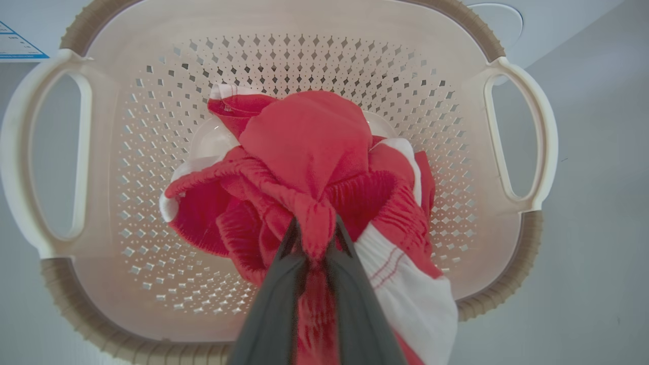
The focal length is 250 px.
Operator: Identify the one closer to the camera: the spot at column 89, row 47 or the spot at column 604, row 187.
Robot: the spot at column 89, row 47
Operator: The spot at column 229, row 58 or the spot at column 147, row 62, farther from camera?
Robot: the spot at column 229, row 58
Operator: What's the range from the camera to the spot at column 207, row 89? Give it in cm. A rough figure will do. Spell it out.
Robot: twenty-eight centimetres
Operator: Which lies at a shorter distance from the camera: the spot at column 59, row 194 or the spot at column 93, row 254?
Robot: the spot at column 93, row 254
